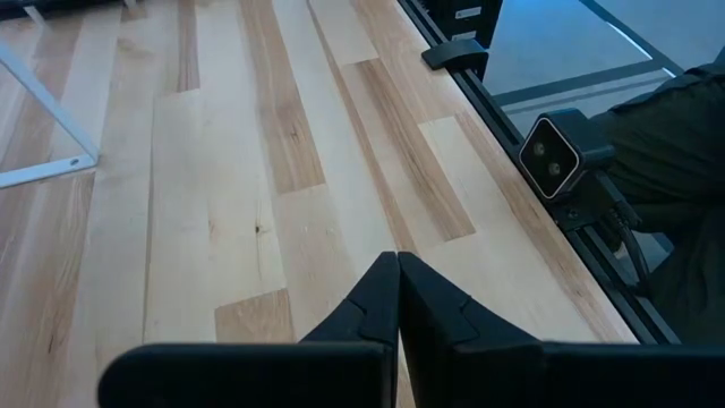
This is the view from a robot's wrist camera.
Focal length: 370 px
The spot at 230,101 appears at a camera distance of 14.0 inches.
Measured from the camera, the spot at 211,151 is 12.6 inches away.
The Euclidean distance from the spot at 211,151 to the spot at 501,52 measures 71.3 inches.
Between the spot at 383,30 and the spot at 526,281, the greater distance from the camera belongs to the spot at 383,30.
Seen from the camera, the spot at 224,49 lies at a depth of 16.1 inches.
